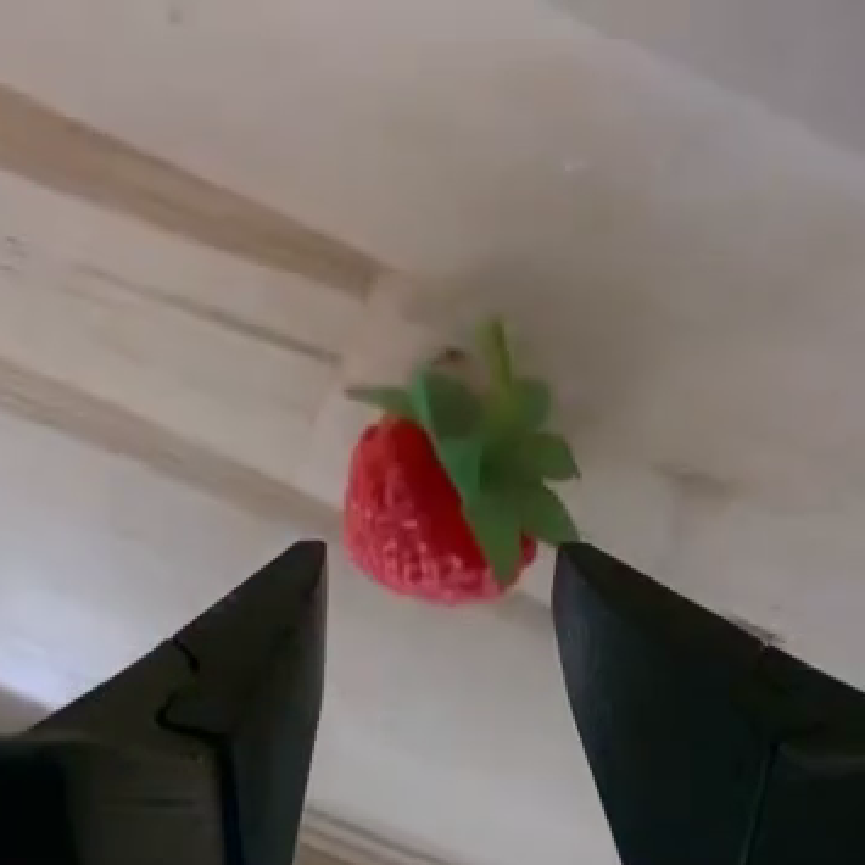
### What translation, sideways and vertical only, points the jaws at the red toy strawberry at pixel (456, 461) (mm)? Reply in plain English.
Lining up the fingers on the red toy strawberry at pixel (456, 461) means moving them 1mm right and 11mm up.

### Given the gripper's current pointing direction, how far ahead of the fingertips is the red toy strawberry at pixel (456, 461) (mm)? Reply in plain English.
Along where the gripper points, the separation between its tips and the red toy strawberry at pixel (456, 461) is 18mm.

